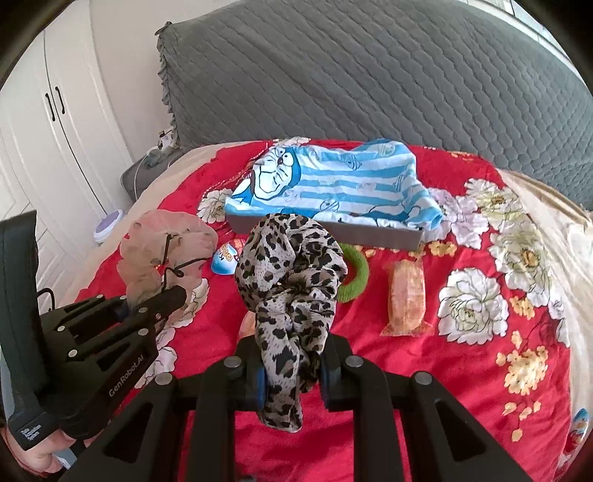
In this picture, how far from the camera is the point at (179, 238) (inches)? Format: JSON
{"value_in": 6.1}
Camera-to-point at (212, 332) range (inches)? Format: JSON
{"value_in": 10.1}
What is the depth value of the point at (424, 296) (inches)? Format: JSON
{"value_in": 8.3}
If I'm looking through this camera, how far away is the point at (129, 144) (inches)? Format: JSON
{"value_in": 44.3}
which is nearer, the point at (386, 316) or the point at (335, 189)
Format: JSON
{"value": "point at (386, 316)"}
